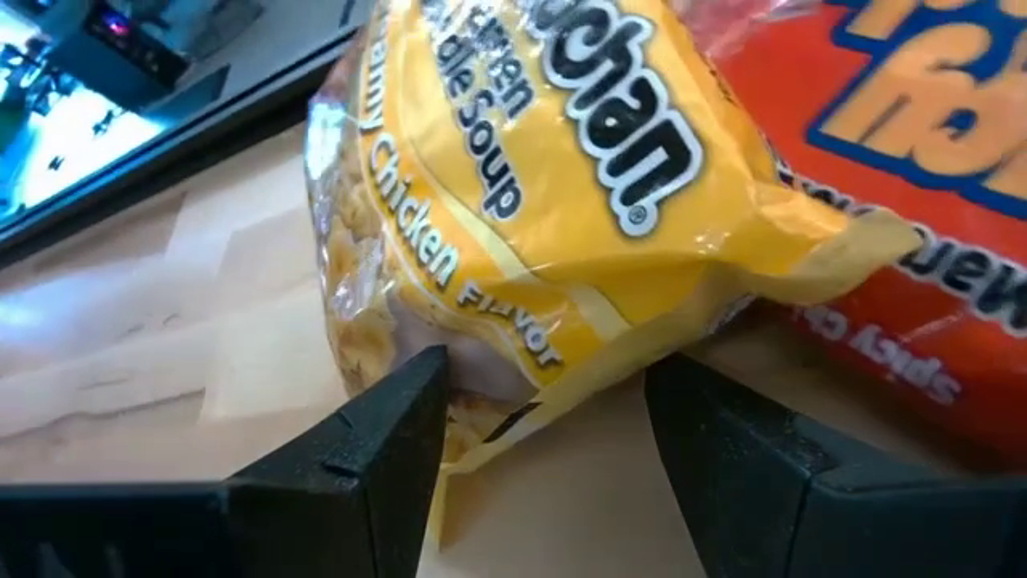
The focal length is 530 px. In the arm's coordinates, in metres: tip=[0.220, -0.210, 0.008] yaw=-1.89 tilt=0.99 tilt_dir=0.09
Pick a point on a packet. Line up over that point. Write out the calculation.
Packet: pixel (557, 217)
Where the gripper would land: (561, 378)
Offset right in the picture: about 0.016 m
Offset up in the picture: about 0.015 m
Picture right, in the arm's axes = (cos(yaw), sin(yaw)) = (cos(-1.89), sin(-1.89)) = (-0.314, -0.949)
Picture up, in the arm's axes = (-sin(yaw), cos(yaw)) = (0.949, -0.314)
Move = offset right * picture right + offset up * picture up = 0.016 * (-0.314, -0.949) + 0.015 * (0.949, -0.314) = (0.009, -0.020) m
New position = tip + move = (0.220, -0.210) + (0.009, -0.020) = (0.229, -0.230) m
Length of the move = sqrt(0.009^2 + (-0.020)^2) = 0.022 m
Lined up before the move (within 0.02 m)? 0.022 >= 0.02, so no
